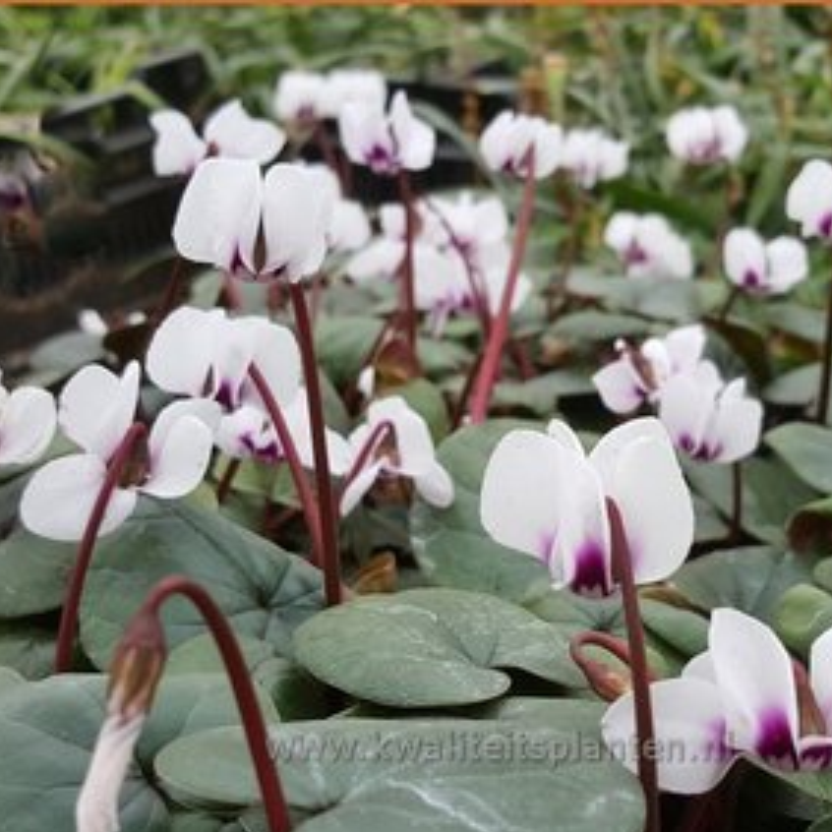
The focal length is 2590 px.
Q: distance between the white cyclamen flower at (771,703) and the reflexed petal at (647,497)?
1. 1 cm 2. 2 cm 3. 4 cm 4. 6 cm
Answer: 2
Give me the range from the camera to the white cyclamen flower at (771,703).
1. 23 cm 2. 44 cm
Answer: 1
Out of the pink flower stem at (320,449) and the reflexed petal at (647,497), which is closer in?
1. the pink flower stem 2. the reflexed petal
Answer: 2
